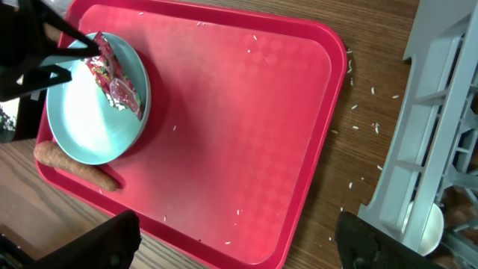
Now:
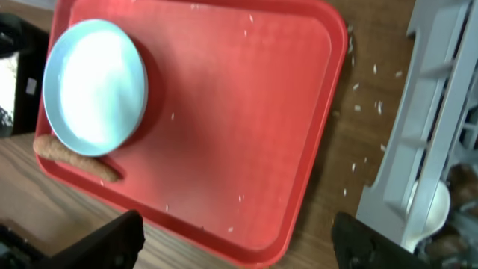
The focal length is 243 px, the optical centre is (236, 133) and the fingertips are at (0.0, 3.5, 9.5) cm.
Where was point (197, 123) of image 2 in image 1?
[198, 136]
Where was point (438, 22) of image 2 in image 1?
[432, 50]
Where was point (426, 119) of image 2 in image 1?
[421, 143]
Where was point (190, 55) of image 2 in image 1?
[194, 70]
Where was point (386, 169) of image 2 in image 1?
[382, 189]
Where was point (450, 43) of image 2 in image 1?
[444, 73]
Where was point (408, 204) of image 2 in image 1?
[404, 224]
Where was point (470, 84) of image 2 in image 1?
[463, 110]
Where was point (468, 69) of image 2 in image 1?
[461, 97]
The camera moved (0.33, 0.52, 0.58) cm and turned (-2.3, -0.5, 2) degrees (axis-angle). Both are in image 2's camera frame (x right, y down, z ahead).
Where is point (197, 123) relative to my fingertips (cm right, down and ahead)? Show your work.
Match in image 1: (198, 136)
Lens distortion: small
Corrected for the turn = (198, 136) rotated by (2.3, 0.5, -2) degrees = (200, 128)
Disparity in y = 128 - 123 = 5 px, too small to triangulate
Depth by eye: about 30.4 cm
Right of the camera = (x - centre x) * depth / focal length = (197 - 236) * 30.4 / 243 = -4.9 cm
Down from the camera = (y - centre y) * depth / focal length = (123 - 133) * 30.4 / 243 = -1.3 cm
From the fingertips = (right, down, depth) - fingertips = (-4.9, -1.3, 30.4) - (0.0, 3.5, 9.5) = (-4.9, -4.8, 20.9) cm
Between the fingers? no
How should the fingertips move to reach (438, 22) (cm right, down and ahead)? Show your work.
Match in image 1: (432, 50)
Lens distortion: small
Corrected for the turn = (432, 50) rotated by (2.3, 0.5, -2) degrees = (435, 31)
Disparity in y = 31 - 22 = 9 px, too small to triangulate
Depth by eye: about 17.8 cm
Right of the camera: about 14.9 cm
Down from the camera: about -8.3 cm
From the fingertips = (right, down, depth) - fingertips = (14.9, -8.3, 17.8) - (0.0, 3.5, 9.5) = (14.9, -11.8, 8.3) cm
Between the fingers? no
